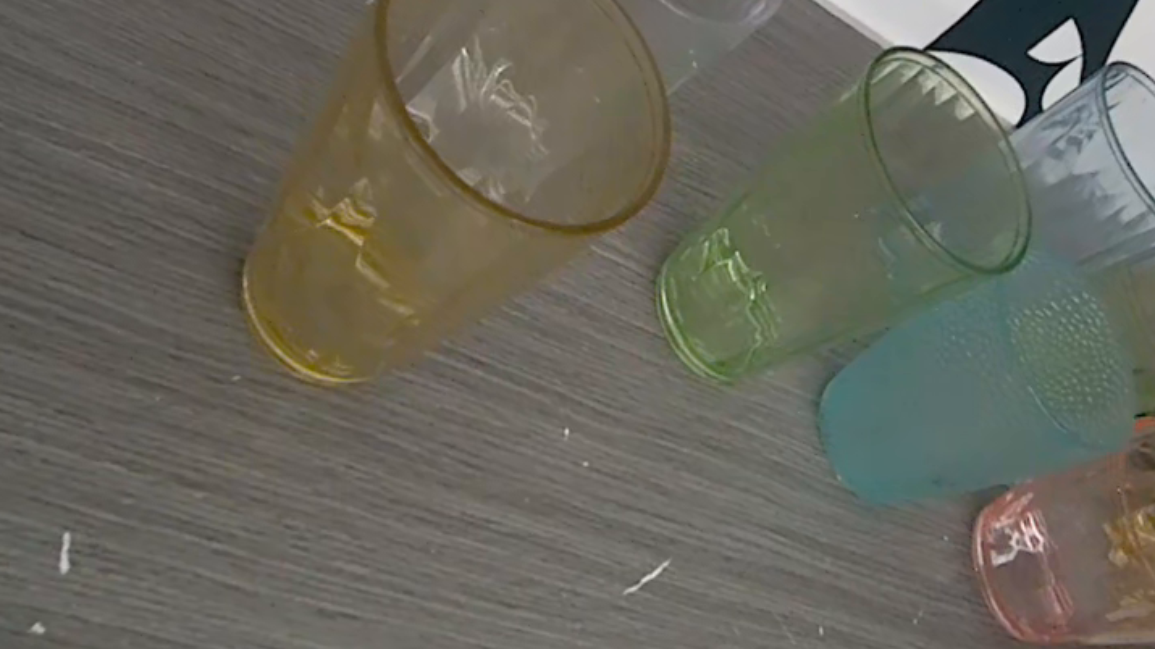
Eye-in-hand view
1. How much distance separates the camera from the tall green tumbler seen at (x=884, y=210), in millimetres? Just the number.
347
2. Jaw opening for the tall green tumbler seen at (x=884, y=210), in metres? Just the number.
0.070
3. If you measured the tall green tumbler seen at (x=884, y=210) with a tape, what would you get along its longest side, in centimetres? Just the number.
14.9
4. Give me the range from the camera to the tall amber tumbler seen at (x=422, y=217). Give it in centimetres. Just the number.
26.0
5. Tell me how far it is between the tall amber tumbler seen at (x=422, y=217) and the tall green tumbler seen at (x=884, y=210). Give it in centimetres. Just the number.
15.3
